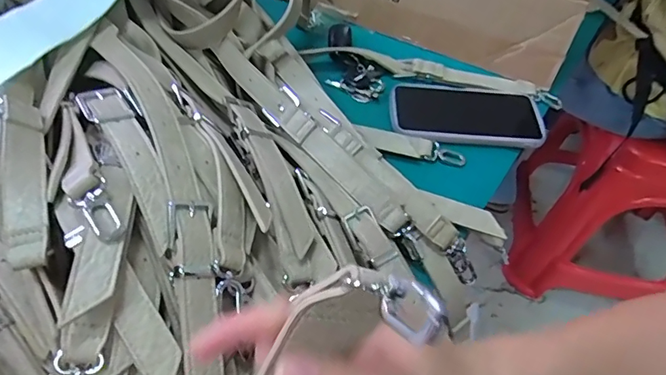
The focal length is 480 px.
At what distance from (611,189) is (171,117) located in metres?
0.912

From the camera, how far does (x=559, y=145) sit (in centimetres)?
136.0

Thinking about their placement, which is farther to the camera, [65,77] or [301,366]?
[65,77]

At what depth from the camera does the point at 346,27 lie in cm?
64.4

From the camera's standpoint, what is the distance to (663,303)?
29.5 cm

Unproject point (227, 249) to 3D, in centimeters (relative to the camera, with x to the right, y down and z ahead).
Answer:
(-7.0, 4.1, 31.5)

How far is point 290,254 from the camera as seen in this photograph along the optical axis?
1.141ft

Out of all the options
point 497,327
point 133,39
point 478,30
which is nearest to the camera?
point 133,39

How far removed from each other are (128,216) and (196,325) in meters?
0.080

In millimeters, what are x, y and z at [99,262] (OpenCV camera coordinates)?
(-136, 44, 276)

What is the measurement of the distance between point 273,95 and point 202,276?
0.217 metres

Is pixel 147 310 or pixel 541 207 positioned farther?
pixel 541 207

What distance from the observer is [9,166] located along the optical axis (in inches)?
12.32

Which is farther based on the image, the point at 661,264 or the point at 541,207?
the point at 541,207

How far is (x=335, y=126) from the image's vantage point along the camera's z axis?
0.449m

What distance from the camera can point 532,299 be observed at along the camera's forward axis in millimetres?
1223

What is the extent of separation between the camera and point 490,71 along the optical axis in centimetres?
60.1

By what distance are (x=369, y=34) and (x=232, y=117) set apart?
1.036 feet

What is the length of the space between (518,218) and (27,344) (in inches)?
47.13

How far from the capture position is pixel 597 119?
92.0cm

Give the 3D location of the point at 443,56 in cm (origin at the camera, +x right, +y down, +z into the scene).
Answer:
(14.3, -16.9, 61.4)

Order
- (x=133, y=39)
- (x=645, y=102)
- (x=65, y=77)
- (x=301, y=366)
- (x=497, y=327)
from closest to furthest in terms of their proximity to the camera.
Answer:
(x=301, y=366)
(x=65, y=77)
(x=133, y=39)
(x=645, y=102)
(x=497, y=327)

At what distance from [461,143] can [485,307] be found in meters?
0.818
